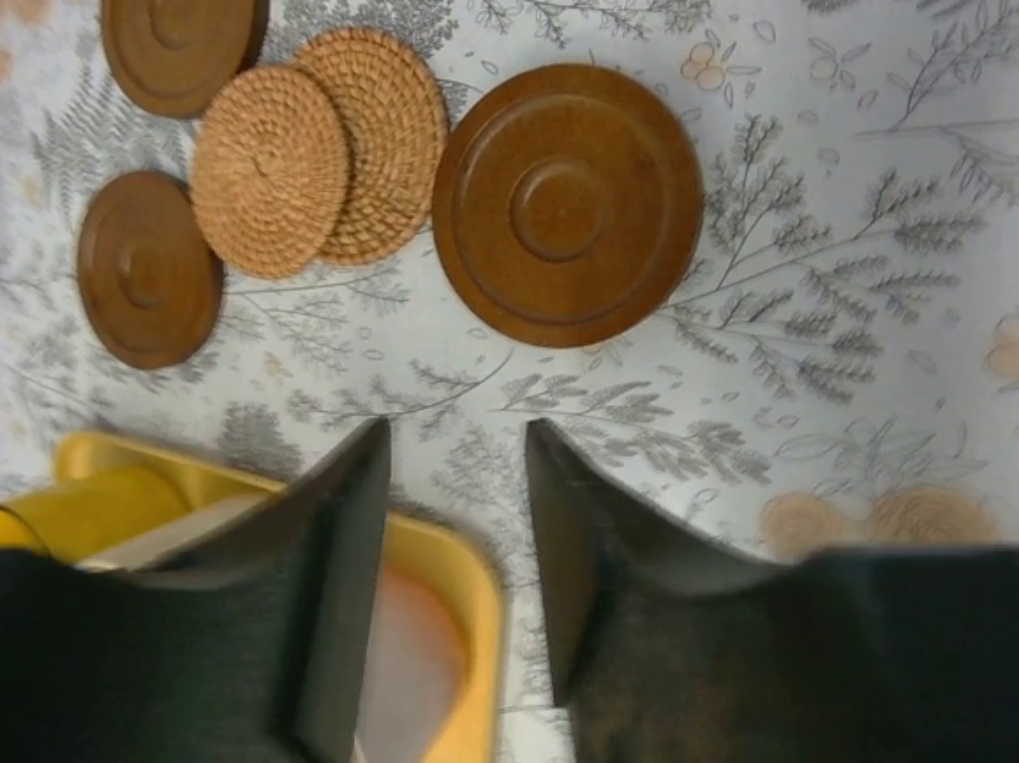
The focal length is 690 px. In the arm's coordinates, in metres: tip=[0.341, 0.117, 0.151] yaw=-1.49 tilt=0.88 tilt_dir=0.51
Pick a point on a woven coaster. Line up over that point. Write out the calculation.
Woven coaster: at (268, 182)
Going straight down, the gripper lands at: (622, 364)
Offset right in the picture ≈ -0.165 m
Offset up in the picture ≈ 0.081 m
Picture right, in the arm's axes = (cos(yaw), sin(yaw)) = (cos(-1.49), sin(-1.49)) = (0.081, -0.997)
Picture up, in the arm's axes = (-sin(yaw), cos(yaw)) = (0.997, 0.081)
Move = offset right * picture right + offset up * picture up = -0.165 * (0.081, -0.997) + 0.081 * (0.997, 0.081) = (0.067, 0.171) m
Target = tip + move = (0.341, 0.117) + (0.067, 0.171) = (0.408, 0.288) m
Length of the move = sqrt(0.067^2 + 0.171^2) = 0.184 m
Lined up before moving (within 0.02 m)? 0.184 >= 0.02, so no
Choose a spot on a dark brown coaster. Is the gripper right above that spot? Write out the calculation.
Dark brown coaster: at (185, 0)
Going straight down, the gripper lands at: (622, 364)
Offset right in the picture ≈ -0.220 m
Offset up in the picture ≈ 0.175 m
Picture right, in the arm's axes = (cos(yaw), sin(yaw)) = (cos(-1.49), sin(-1.49)) = (0.081, -0.997)
Picture up, in the arm's axes = (-sin(yaw), cos(yaw)) = (0.997, 0.081)
Move = offset right * picture right + offset up * picture up = -0.220 * (0.081, -0.997) + 0.175 * (0.997, 0.081) = (0.157, 0.234) m
Target = tip + move = (0.341, 0.117) + (0.157, 0.234) = (0.498, 0.351) m
Length of the move = sqrt(0.157^2 + 0.234^2) = 0.282 m
Lined up (within 0.02 m)? 0.282 >= 0.02, so no
